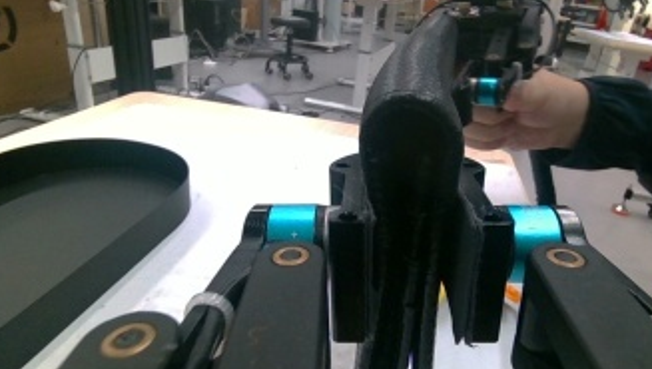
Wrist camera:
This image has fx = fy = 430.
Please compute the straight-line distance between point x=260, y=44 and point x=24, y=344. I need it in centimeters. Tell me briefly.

Around 432.8 centimetres, point to point.

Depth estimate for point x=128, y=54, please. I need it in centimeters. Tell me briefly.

Roughly 130.4 centimetres.

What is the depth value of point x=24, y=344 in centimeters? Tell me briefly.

Around 22.2 centimetres.

